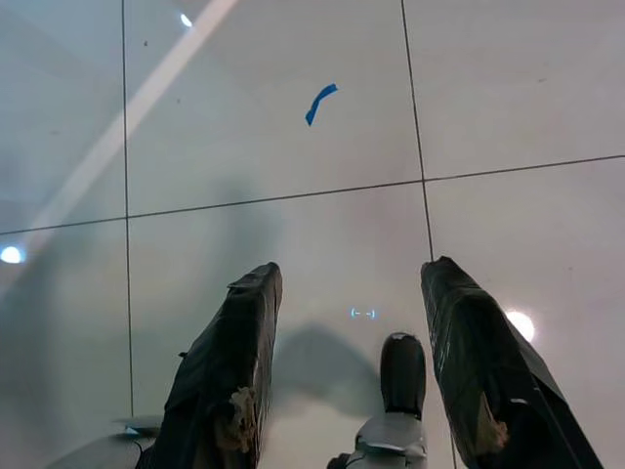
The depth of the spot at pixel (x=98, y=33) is 0.783m.
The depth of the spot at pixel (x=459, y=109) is 0.614m.
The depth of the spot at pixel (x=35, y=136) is 0.804m.
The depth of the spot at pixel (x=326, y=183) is 0.646m.
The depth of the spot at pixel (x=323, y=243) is 0.640m.
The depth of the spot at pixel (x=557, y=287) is 0.567m.
